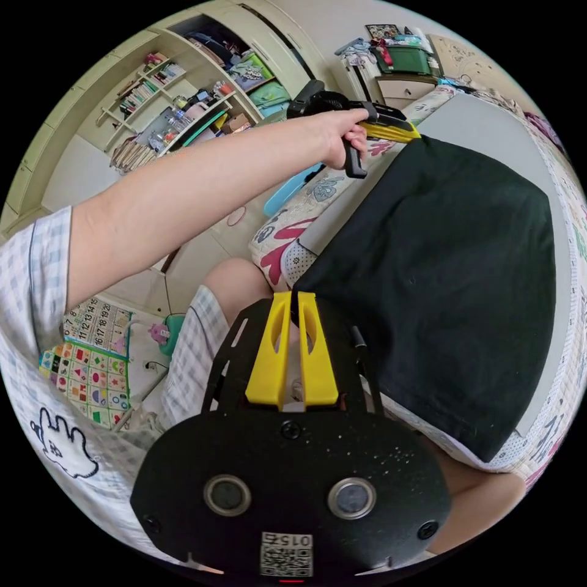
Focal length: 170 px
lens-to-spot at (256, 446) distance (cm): 4
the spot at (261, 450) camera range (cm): 4
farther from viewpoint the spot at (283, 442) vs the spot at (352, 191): spot at (352, 191)
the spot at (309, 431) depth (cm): 4
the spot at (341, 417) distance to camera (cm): 5
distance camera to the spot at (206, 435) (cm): 4
